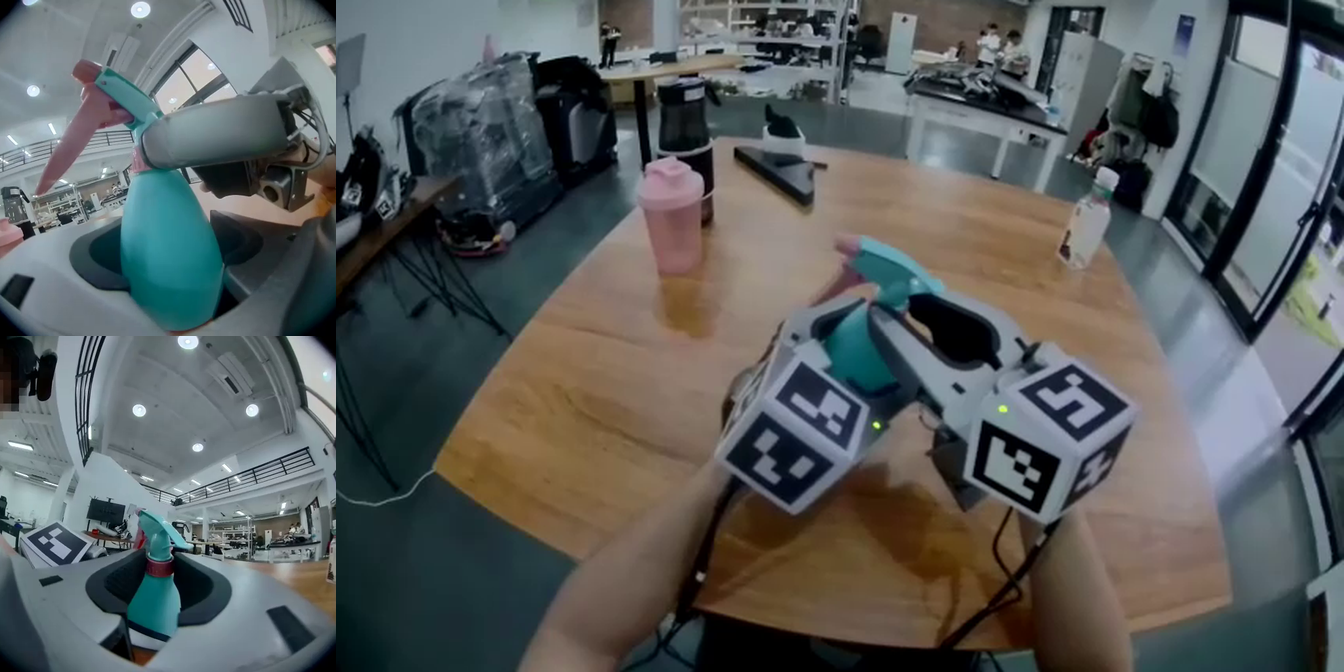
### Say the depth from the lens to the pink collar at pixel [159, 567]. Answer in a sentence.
The pink collar at pixel [159, 567] sits 0.09 metres from the camera.

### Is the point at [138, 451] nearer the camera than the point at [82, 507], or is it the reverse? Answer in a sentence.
Looking at the point at [138, 451] and the point at [82, 507], the camera sits closer to the point at [82, 507].

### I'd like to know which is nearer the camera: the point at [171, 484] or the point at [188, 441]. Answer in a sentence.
Comparing how far the point at [171, 484] and the point at [188, 441] are from the camera, the nearer is the point at [188, 441].

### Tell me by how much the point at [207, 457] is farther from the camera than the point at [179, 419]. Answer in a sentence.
The distance from the camera to the point at [207, 457] exceeds that to the point at [179, 419] by 1.41 metres.

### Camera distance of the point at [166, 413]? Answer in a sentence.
Relative to the camera, the point at [166, 413] sits at a depth of 2.88 metres.

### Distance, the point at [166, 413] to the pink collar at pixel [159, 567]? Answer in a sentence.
Going straight from the point at [166, 413] to the pink collar at pixel [159, 567] covers 4.37 metres.

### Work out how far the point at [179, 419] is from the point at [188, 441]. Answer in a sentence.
The vector from the point at [179, 419] to the point at [188, 441] has a length of 1.05 metres.

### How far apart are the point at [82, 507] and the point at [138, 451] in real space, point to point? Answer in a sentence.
The straight-line distance between the point at [82, 507] and the point at [138, 451] is 3.53 metres.

